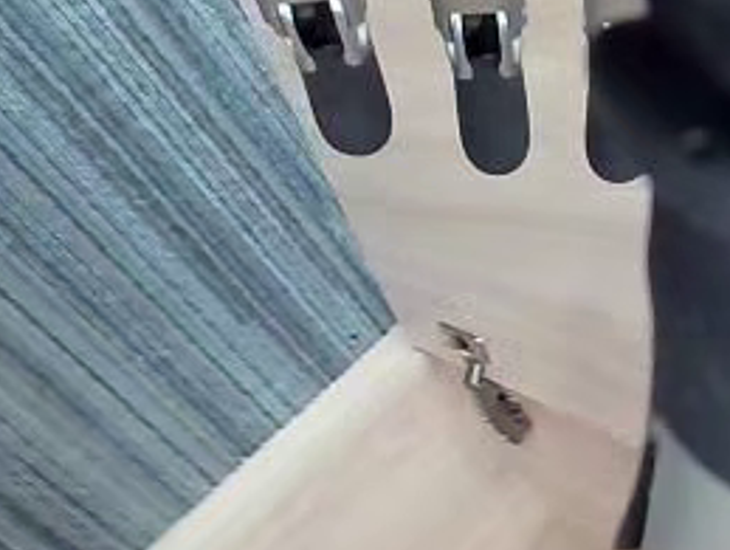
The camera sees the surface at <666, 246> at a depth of 62 mm.
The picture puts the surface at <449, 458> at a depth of 702 mm.
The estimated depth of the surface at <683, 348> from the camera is 63 mm.
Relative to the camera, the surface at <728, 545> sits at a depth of 67 mm.
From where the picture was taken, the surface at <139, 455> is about 691 mm away.
